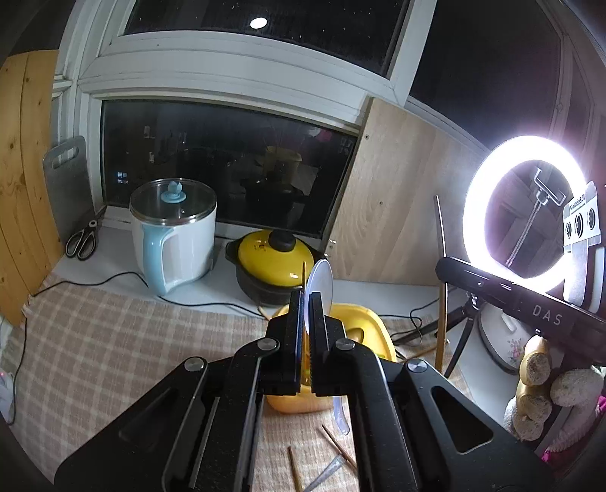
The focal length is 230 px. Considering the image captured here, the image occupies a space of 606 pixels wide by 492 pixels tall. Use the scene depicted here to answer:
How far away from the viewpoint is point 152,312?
0.323m

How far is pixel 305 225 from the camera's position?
61.2 cm

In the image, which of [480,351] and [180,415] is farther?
[480,351]

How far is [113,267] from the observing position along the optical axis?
0.357 meters

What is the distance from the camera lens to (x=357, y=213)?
478 millimetres

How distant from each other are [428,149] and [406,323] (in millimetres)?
396

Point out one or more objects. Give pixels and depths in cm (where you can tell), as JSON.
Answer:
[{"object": "ring light", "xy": [526, 208]}, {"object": "bench", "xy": [113, 341]}, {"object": "clear plastic spoon", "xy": [320, 283]}, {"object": "yellow tub", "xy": [378, 333], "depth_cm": 27.1}]

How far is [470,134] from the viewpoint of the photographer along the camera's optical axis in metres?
0.493

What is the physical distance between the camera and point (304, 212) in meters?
0.588

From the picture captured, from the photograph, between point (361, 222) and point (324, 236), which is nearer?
point (361, 222)

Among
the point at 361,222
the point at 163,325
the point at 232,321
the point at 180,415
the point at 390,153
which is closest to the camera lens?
the point at 180,415

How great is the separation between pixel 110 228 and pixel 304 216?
51.7 centimetres

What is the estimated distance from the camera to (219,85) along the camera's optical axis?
0.332 m

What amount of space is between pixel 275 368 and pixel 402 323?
1.612 ft

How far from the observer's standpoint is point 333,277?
548mm

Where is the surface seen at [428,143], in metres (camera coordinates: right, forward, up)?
(0.271, 0.425, 0.208)

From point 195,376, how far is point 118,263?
0.471 meters

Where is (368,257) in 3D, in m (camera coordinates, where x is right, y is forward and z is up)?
(0.152, 0.537, -0.042)
